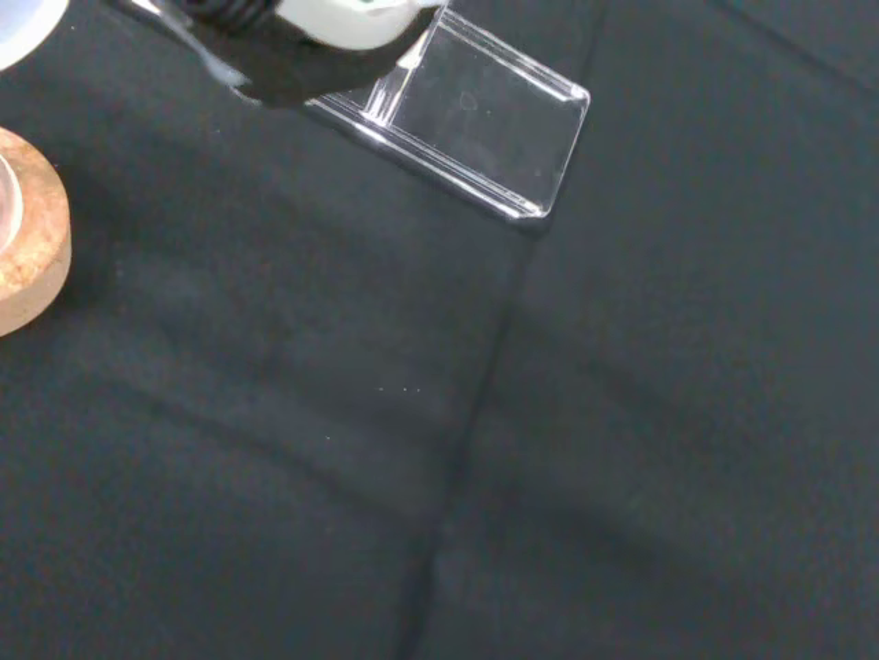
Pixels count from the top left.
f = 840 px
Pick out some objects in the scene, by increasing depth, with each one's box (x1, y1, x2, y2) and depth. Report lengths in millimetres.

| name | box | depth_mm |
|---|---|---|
| round cork object | [0, 128, 71, 337] | 298 |
| clear plastic tray | [310, 7, 591, 227] | 437 |

